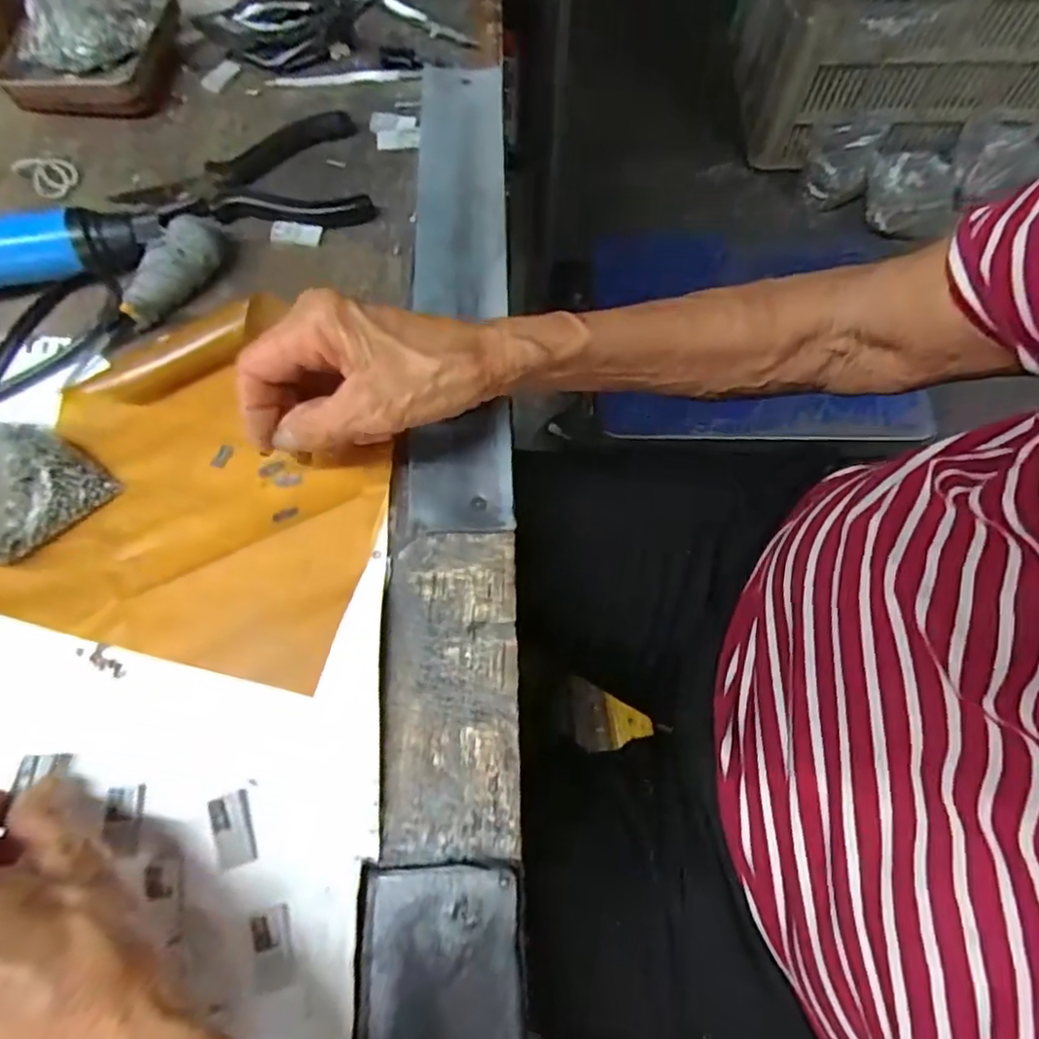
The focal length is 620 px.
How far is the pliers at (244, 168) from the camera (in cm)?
37.7
